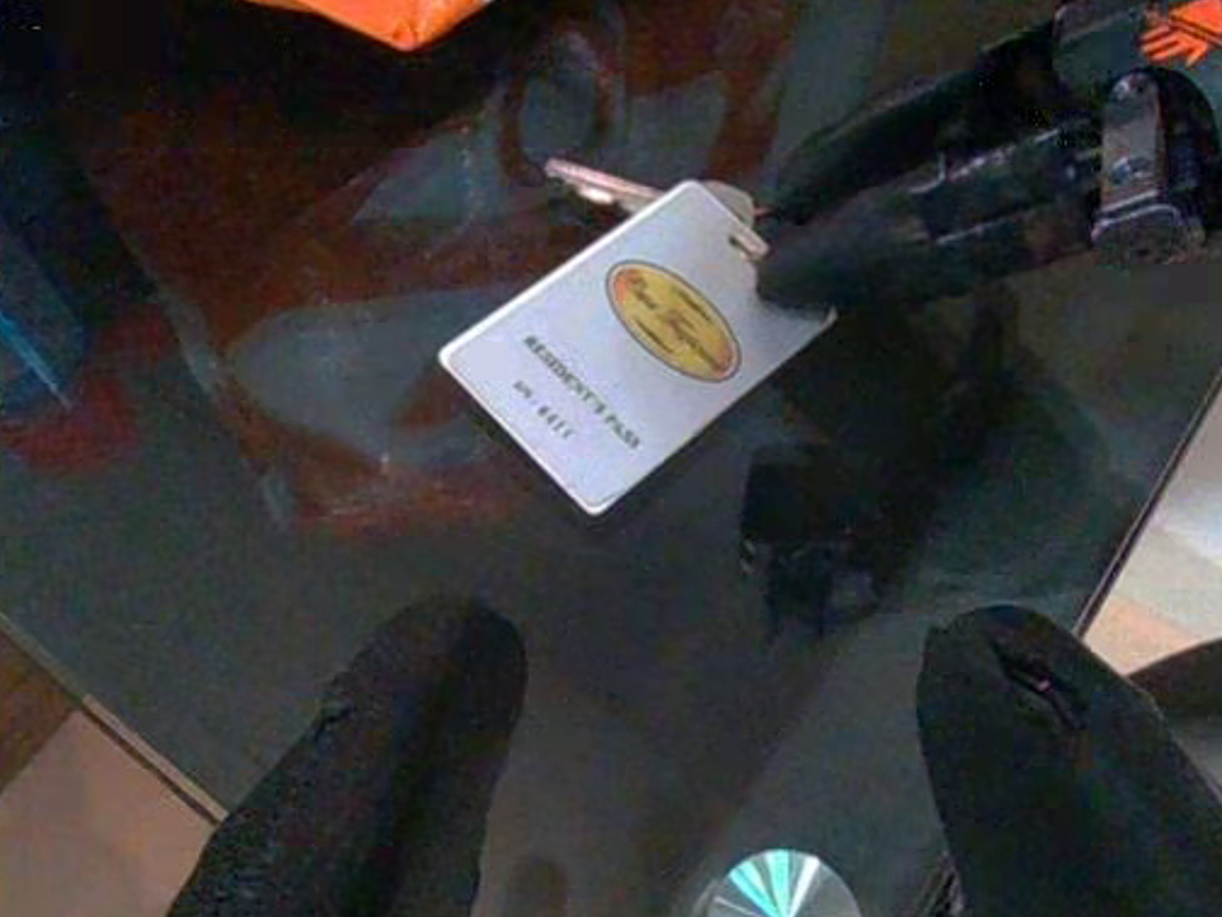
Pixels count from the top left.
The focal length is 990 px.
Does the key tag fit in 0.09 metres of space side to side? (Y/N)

Y

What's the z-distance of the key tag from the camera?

0.242 metres

